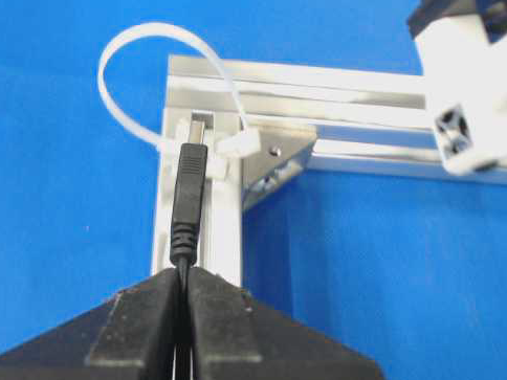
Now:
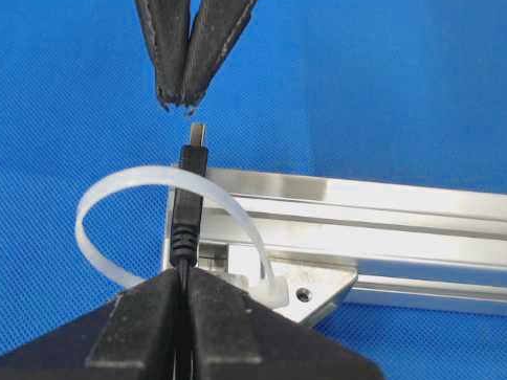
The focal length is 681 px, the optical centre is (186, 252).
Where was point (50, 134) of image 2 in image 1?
[66, 44]
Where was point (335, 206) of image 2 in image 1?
[295, 86]
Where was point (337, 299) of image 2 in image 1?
[302, 162]
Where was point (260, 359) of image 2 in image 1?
on the gripper
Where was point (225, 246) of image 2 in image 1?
[211, 115]
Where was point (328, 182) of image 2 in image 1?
[293, 68]
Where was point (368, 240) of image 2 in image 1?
[324, 110]
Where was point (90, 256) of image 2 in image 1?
[109, 105]
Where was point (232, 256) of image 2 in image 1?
[217, 121]
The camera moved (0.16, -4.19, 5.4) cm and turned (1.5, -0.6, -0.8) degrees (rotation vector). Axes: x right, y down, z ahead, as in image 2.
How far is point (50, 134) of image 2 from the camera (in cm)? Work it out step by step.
Match in image 1: (66, 44)
Lens distortion: small
Without the rotation = (66, 44) rotated by (-1.5, 0.6, 0.8) degrees = (77, 62)
Parallax in y = 62 - 134 = -72 px
Pixels from centre = 62 - 252 = -190 px
Depth = (focal length * move down - pixels from centre * move ahead) / parallax = (681 * (-4.19) - (-190) * 5.4) / (-72) = (-2853.39 - (-1026)) / (-72) = -1827.39 / (-72) = 25.4 cm
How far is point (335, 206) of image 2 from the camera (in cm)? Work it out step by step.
Match in image 1: (295, 86)
Lens distortion: small
Without the rotation = (295, 86) rotated by (-1.5, 0.6, 0.8) degrees = (304, 106)
Parallax in y = 106 - 206 = -100 px
Pixels from centre = 106 - 252 = -146 px
Depth = (focal length * move down - pixels from centre * move ahead) / parallax = (681 * (-4.19) - (-146) * 5.4) / (-100) = (-2853.39 - (-788.4)) / (-100) = -2064.99 / (-100) = 20.6 cm
